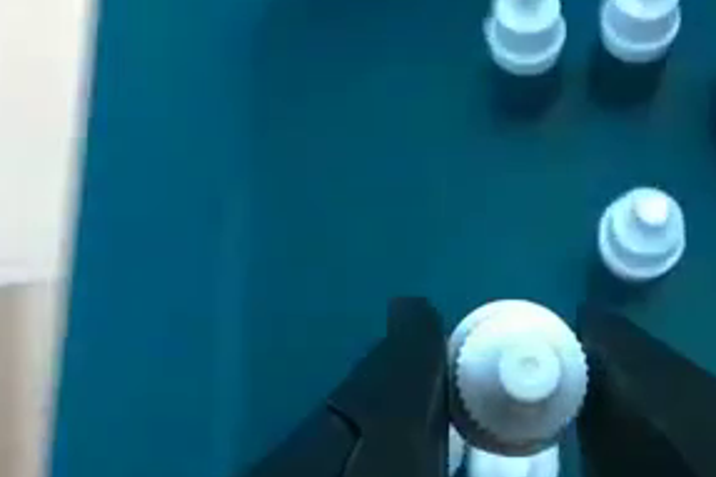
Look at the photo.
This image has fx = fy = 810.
From the viewpoint of this photo, the small white cap at pixel [639, 223] is 16.1 cm away.
The Euclidean distance from the small white cap at pixel [639, 223] to the blue rectangular plastic tray at pixel [313, 183] measures 9.1 cm.
The real-world width of the small white cap at pixel [639, 223] is close to 1.7 cm.
